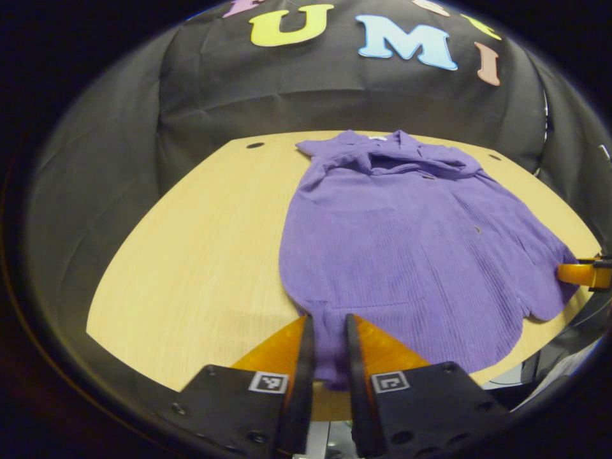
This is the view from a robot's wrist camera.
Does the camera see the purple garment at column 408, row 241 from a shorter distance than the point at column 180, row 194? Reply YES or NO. YES.
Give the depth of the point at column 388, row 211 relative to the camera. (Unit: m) The point at column 388, row 211 sits about 0.257 m away.
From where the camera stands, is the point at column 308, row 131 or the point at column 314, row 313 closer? The point at column 314, row 313 is the nearer one.
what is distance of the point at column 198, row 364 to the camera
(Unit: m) That's 0.130 m.
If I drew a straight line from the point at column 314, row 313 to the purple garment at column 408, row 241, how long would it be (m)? Roughly 0.139 m.
